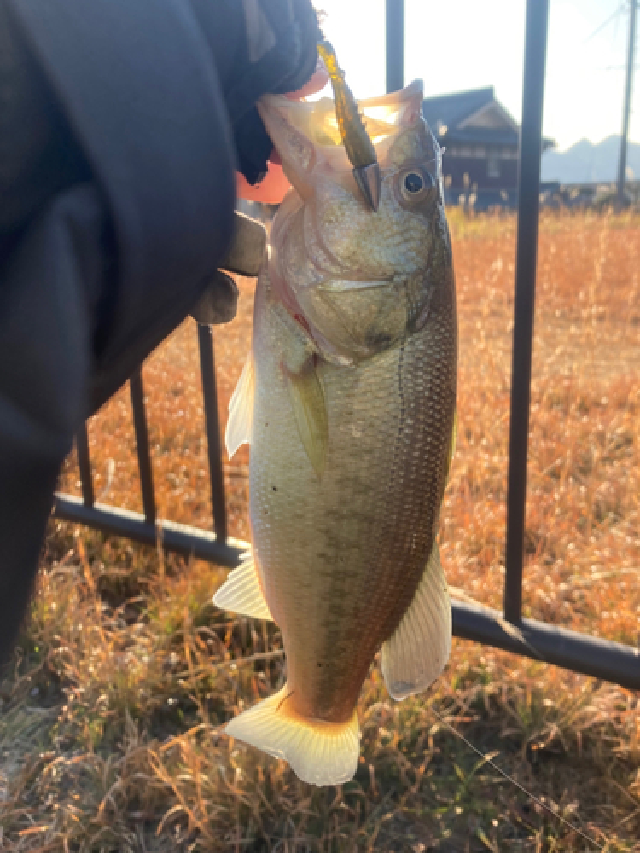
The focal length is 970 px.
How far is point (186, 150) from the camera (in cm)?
32.1
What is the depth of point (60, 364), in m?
0.309
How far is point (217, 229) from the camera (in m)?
0.335
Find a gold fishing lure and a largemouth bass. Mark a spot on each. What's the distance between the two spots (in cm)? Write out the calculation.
Gold fishing lure: pixel (352, 130), depth ≈ 36.4 cm
Largemouth bass: pixel (349, 430), depth ≈ 41.0 cm
Gap across the image ≈ 11.3 cm
Depth gap = 41.0 - 36.4 = 4.6 cm
Total distance = √(gap across the image² + depth gap²) = √(11.3² + 4.6²) = 12.2 cm
